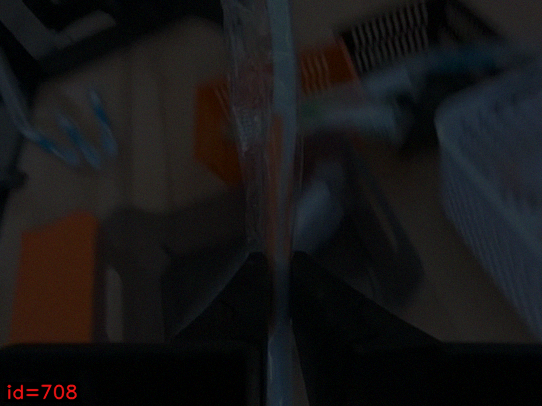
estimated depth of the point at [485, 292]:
24.9 cm
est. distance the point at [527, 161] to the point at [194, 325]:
30.6 cm
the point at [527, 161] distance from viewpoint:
28.6 cm
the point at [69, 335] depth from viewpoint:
30.6 cm
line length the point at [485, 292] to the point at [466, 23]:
24.0 cm
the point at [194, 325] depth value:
6.3 cm
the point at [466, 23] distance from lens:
33.9 cm
